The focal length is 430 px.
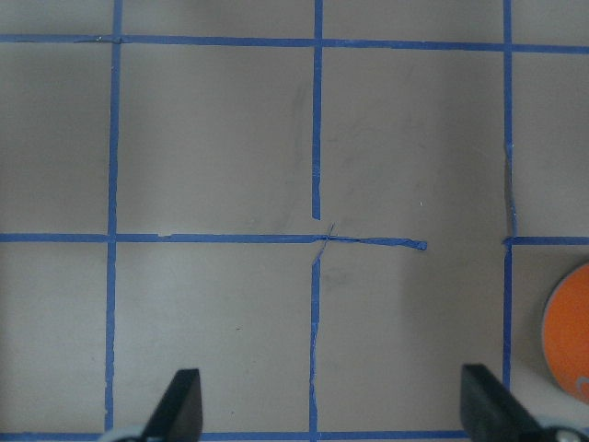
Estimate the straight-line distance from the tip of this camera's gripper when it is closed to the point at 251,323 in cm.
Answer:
36.6

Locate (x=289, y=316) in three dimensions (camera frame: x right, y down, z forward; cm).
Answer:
(-0.7, 11.3, 51.7)

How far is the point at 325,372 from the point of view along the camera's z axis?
51.8 cm

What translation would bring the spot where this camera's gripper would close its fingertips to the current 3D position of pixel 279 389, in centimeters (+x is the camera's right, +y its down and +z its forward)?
(-3.2, 14.3, 35.5)

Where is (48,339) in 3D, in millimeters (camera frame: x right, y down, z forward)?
(-294, 139, 507)

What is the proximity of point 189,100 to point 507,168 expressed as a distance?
0.398m

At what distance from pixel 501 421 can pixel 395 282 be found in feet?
1.350

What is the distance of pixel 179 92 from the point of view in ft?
1.685

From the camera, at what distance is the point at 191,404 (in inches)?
5.31

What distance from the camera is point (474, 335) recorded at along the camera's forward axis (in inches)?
20.67

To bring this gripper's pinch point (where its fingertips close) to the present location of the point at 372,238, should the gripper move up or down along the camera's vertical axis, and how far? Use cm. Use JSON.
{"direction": "up", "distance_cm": 3.8}

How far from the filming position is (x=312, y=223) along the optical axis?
0.518 meters

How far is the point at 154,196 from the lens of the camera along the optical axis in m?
0.512

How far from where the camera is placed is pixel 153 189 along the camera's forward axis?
0.512 m

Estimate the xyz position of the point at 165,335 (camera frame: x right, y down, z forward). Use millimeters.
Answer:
(-156, 135, 511)

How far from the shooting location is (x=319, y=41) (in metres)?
0.520

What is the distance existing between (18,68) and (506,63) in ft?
1.942

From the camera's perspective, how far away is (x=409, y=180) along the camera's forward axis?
523mm

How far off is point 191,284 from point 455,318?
323mm

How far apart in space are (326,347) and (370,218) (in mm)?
165

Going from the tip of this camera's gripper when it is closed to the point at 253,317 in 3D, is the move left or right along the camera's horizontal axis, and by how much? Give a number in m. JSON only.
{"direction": "left", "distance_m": 0.063}

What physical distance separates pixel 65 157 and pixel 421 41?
0.453 metres
